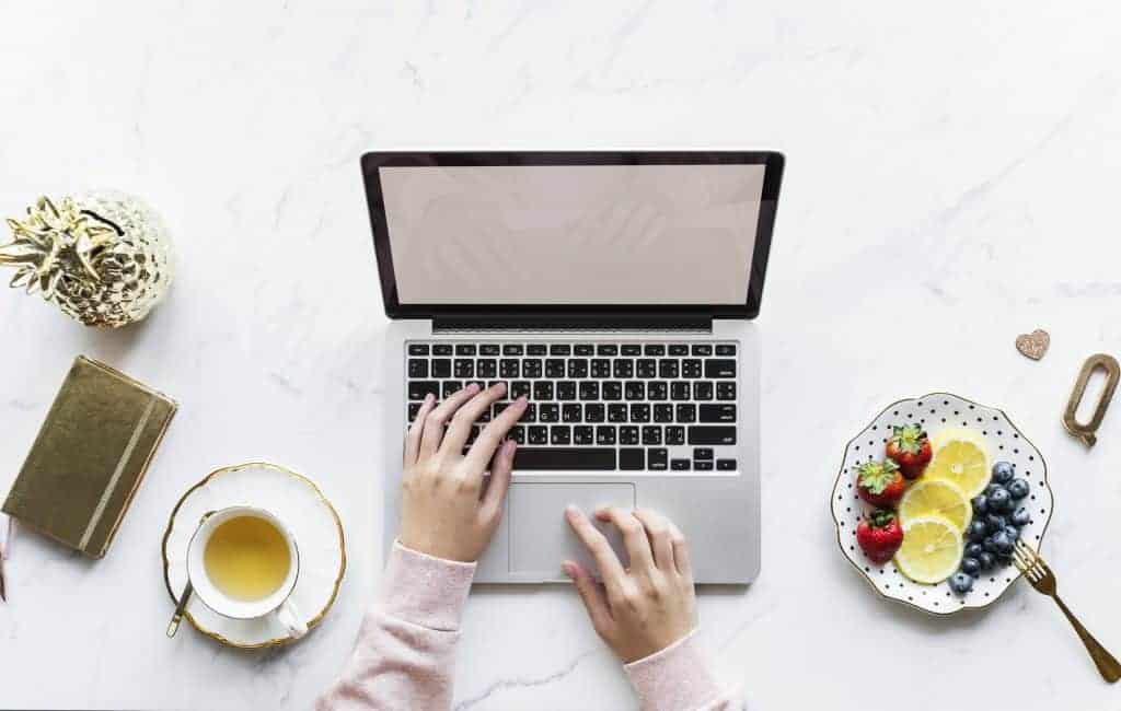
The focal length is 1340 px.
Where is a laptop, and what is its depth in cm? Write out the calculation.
Location: (585, 333)
Edges: (457, 151), (752, 578)
Size in the image = sqrt((752 - 457)^2 + (578 - 151)^2) = 519 px
Real size: about 41.6 cm
Distance from the camera = focal length * real size / size in the image = 1340 * 41.6 / 519 = 107.4 cm
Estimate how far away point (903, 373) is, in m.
1.119
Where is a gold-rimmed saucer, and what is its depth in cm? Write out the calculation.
Location: (295, 515)
Edges: (212, 473), (313, 627)
Size in the image = sqrt((313 - 212)^2 + (627 - 473)^2) = 184 px
Real size: about 15.1 cm
Distance from the camera = focal length * real size / size in the image = 1340 * 15.1 / 184 = 110.0 cm
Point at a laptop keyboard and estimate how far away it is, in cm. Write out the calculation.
Location: (597, 400)
Edges: (406, 372), (736, 419)
Size in the image = sqrt((736 - 406)^2 + (419 - 372)^2) = 333 px
Real size: about 26.9 cm
Distance from the camera = focal length * real size / size in the image = 1340 * 26.9 / 333 = 108.2 cm
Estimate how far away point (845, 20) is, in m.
1.122
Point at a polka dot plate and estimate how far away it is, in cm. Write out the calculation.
Location: (933, 424)
Edges: (888, 597), (984, 407)
Size in the image = sqrt((984 - 888)^2 + (597 - 407)^2) = 213 px
Real size: about 17.3 cm
Distance from the camera = focal length * real size / size in the image = 1340 * 17.3 / 213 = 108.8 cm
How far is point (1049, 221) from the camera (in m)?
1.122
